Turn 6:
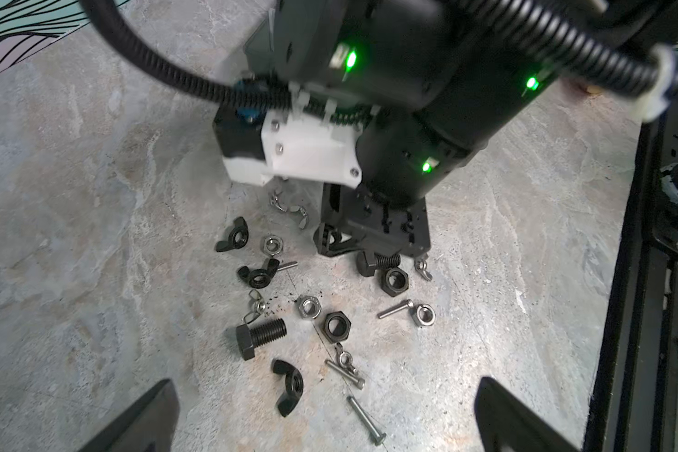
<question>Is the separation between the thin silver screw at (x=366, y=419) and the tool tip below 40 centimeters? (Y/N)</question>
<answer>Y</answer>
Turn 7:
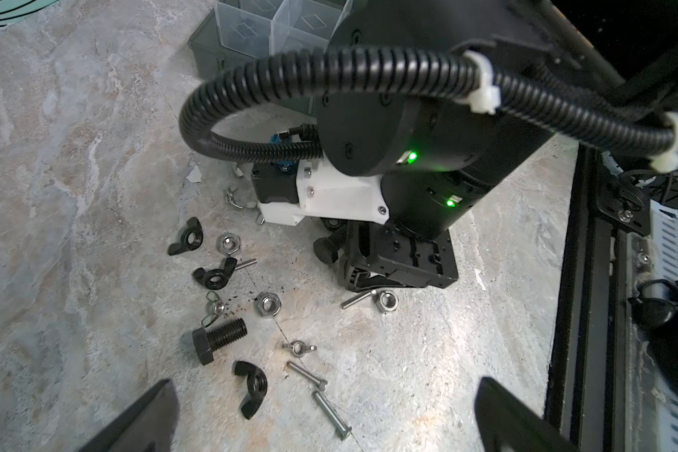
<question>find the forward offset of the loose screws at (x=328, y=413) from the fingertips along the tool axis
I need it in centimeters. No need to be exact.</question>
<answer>9</answer>
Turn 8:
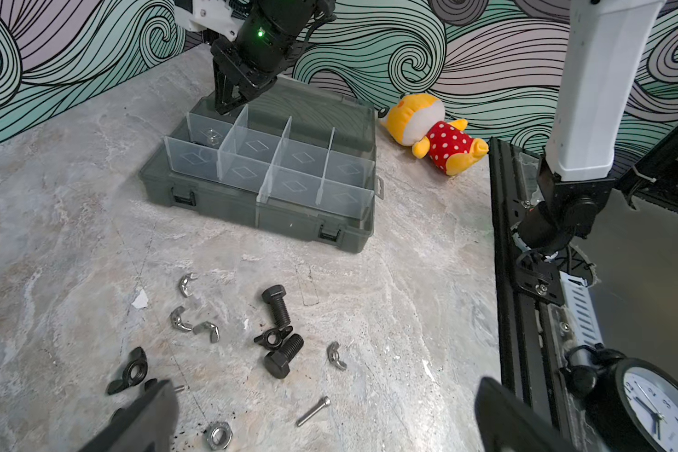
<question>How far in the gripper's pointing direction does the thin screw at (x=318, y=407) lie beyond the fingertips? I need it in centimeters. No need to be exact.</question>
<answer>12</answer>
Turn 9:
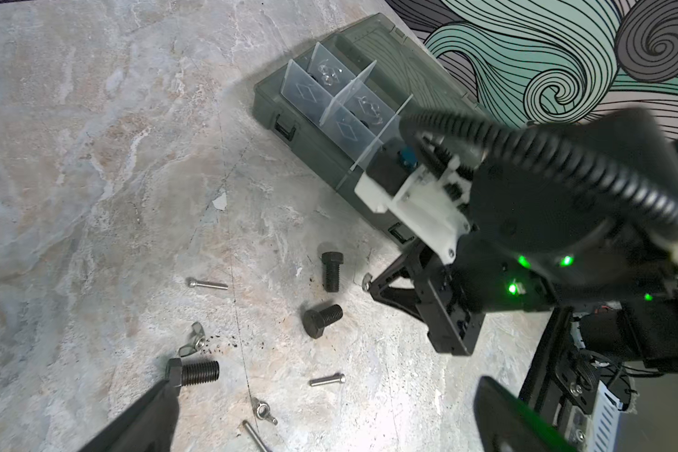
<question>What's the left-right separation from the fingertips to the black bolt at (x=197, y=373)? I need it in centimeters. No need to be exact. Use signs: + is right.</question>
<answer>-11</answer>
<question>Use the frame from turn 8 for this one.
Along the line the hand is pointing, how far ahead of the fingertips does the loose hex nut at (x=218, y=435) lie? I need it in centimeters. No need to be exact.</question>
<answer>9</answer>
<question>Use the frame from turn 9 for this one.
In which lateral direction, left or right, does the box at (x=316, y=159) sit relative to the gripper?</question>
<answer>left</answer>
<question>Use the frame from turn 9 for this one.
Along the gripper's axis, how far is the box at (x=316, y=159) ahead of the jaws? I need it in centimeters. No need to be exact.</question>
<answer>32</answer>
